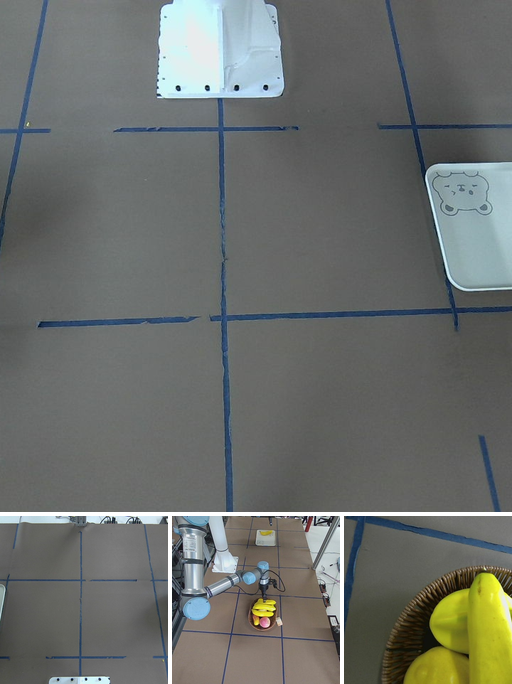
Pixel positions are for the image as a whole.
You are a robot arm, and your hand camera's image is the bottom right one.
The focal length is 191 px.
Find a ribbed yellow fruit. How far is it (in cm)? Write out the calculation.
Location: (448, 625)
Edges: (449, 648), (449, 594)
Size in the image = 648 - 594 = 54 px
Actual size: about 5.7 cm
Depth = focal length * actual size / size in the image = 191 * 5.7 / 54 = 20.2 cm
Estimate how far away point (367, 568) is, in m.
0.233
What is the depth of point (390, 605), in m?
0.238
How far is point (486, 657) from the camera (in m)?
0.152
